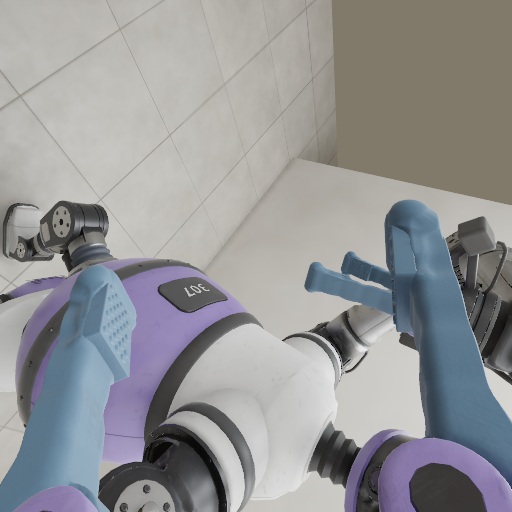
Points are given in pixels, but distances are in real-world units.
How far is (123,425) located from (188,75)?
1555 millimetres

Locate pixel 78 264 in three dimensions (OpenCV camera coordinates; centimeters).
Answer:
(-49.8, 2.4, 97.2)

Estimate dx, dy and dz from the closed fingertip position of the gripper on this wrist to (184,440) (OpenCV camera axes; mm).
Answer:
(-75, 195, 237)

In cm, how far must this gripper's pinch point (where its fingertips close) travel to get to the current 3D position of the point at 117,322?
5.2

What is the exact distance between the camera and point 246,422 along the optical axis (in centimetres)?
40.8

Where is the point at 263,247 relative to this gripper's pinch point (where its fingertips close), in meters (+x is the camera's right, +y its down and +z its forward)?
(0.050, -0.057, 2.067)

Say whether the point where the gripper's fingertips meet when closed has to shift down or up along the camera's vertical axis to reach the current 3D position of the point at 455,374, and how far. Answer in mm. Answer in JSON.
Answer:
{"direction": "down", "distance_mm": 19}

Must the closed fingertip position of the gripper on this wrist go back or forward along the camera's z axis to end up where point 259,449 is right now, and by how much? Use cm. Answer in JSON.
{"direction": "forward", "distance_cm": 26.6}

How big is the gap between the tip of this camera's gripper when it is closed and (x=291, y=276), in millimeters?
1906

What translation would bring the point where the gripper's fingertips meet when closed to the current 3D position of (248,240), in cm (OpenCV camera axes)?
(-4.7, -10.4, 213.0)

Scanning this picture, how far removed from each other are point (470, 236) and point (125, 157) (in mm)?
1441

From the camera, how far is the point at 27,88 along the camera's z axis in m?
1.096

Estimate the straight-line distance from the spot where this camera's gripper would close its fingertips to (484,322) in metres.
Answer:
0.262

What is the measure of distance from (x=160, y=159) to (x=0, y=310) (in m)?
1.104

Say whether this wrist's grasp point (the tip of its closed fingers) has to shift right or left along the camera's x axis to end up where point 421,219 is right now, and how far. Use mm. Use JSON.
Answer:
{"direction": "right", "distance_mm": 55}

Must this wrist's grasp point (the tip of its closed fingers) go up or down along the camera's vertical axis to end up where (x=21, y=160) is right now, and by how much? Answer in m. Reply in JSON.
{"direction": "up", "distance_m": 0.320}

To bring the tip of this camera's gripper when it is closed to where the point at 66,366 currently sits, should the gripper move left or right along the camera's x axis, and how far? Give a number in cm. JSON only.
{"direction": "left", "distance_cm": 4.9}

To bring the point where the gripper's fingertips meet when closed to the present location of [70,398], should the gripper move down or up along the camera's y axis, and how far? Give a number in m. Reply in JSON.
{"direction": "down", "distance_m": 0.032}

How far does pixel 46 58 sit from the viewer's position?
111.2 centimetres

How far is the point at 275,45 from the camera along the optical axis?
205.1 centimetres
